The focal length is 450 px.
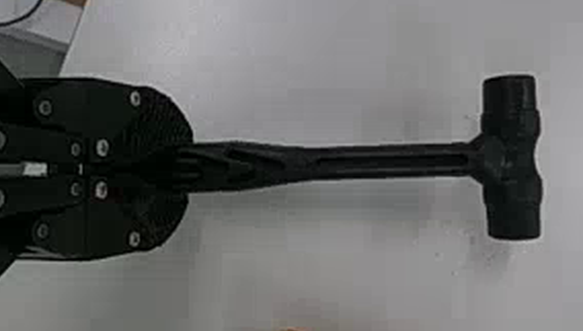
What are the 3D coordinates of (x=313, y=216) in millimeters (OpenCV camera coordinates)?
(11, 26, 221)

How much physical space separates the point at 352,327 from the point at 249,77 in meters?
0.134

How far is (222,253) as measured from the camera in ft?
0.711

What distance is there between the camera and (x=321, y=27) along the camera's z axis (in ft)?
0.749

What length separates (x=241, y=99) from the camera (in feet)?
0.731

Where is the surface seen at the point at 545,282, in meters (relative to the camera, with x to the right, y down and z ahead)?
(0.136, 0.063, 0.227)

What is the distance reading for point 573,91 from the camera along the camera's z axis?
0.237 meters

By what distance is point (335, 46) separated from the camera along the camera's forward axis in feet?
0.749

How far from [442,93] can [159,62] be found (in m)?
0.144

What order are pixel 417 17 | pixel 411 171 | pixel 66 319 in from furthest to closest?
pixel 417 17 → pixel 66 319 → pixel 411 171

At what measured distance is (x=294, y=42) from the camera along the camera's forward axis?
0.744ft

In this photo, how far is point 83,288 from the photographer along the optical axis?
0.211 meters

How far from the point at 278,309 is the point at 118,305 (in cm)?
7.4

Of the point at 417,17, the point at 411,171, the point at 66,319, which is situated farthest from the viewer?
the point at 417,17

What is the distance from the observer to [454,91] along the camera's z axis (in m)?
0.231

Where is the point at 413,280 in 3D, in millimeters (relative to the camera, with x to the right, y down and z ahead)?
(63, 59, 222)

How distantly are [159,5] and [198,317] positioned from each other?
0.498ft

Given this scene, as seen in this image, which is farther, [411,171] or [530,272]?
[530,272]

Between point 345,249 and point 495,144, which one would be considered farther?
point 345,249

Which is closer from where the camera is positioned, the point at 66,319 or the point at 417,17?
the point at 66,319

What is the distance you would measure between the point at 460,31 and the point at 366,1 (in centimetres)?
5.4

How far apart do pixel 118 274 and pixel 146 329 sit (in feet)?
0.095

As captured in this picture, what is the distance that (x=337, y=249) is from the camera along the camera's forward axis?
221mm
